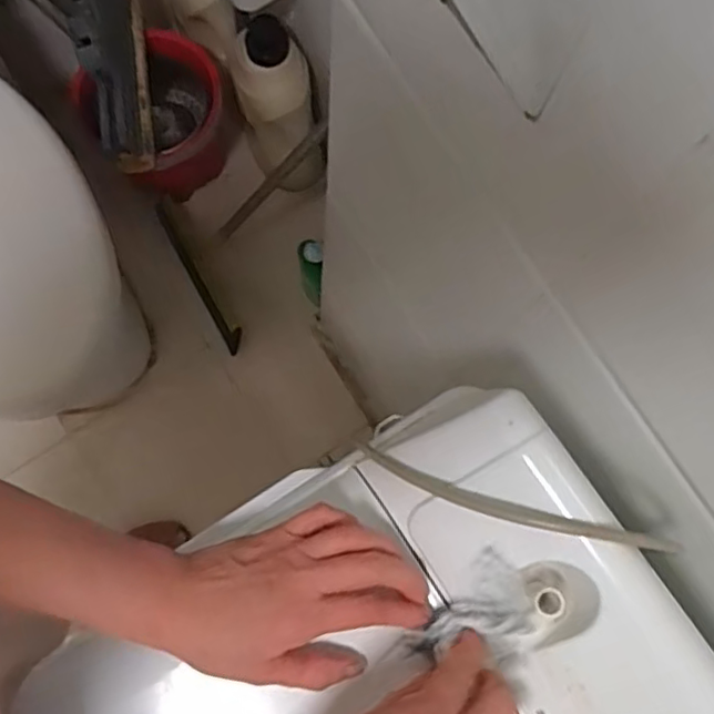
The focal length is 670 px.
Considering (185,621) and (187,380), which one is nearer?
(185,621)

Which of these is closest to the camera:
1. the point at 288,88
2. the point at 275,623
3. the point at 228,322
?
the point at 275,623

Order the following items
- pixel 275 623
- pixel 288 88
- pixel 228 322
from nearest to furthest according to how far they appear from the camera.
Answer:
pixel 275 623
pixel 288 88
pixel 228 322

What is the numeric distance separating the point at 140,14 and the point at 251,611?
112.3 centimetres

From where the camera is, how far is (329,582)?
14.30 inches

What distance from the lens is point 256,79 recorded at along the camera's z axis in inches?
41.35

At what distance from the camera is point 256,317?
1239 millimetres

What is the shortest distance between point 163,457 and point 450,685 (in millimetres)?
986

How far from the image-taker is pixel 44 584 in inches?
13.05

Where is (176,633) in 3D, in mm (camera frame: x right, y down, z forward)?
(-97, 148, 359)

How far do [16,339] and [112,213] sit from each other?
28.4 cm

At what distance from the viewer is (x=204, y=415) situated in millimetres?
1245

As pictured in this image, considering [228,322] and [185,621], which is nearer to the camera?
[185,621]

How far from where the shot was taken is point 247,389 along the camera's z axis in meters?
1.252

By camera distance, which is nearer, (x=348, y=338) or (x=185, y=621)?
(x=185, y=621)

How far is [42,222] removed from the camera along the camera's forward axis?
43.38 inches

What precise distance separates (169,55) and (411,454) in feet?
3.437

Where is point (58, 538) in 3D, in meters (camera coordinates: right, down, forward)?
(-0.153, 0.093, 0.342)

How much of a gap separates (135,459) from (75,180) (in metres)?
0.495

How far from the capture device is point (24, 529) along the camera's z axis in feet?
1.097

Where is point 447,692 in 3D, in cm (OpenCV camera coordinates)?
(4.3, 16.1, 32.1)

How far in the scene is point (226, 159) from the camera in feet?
4.314

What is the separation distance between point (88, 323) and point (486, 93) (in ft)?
2.800
